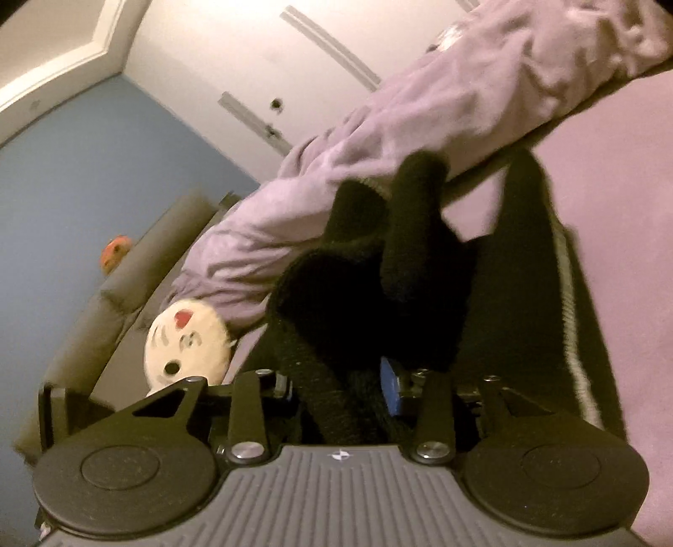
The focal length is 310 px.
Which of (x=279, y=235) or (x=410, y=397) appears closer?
(x=410, y=397)

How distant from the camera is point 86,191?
4.589 ft

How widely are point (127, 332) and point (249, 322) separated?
912 millimetres

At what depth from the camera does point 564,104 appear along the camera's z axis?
24.7cm

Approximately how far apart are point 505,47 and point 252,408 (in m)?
0.419

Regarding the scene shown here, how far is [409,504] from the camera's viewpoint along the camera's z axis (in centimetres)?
4.2

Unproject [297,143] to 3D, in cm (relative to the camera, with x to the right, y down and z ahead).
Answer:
(-30.9, -101.3, 210.4)

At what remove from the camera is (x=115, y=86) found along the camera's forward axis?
168.0 centimetres

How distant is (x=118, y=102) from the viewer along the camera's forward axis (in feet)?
5.548

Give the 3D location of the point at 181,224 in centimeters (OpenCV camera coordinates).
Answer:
(-85.8, -32.2, 153.6)

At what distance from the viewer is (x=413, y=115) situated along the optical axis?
0.332 meters

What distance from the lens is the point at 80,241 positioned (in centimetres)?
131.1

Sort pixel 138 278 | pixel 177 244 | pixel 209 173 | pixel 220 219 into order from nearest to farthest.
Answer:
pixel 138 278
pixel 177 244
pixel 220 219
pixel 209 173

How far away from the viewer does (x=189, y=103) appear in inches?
77.72

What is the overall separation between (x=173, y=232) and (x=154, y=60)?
1601 millimetres

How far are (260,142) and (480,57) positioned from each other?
218.9 centimetres

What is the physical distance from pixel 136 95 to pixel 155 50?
1.366 feet

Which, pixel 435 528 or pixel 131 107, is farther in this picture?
pixel 131 107

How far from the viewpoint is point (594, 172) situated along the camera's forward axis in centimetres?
19.5

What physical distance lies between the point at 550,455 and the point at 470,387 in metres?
0.037

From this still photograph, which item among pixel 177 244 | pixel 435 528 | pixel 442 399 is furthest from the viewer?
pixel 177 244

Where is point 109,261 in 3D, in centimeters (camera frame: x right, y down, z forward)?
(-117.9, -11.0, 129.2)

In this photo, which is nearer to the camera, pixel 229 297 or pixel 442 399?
pixel 442 399
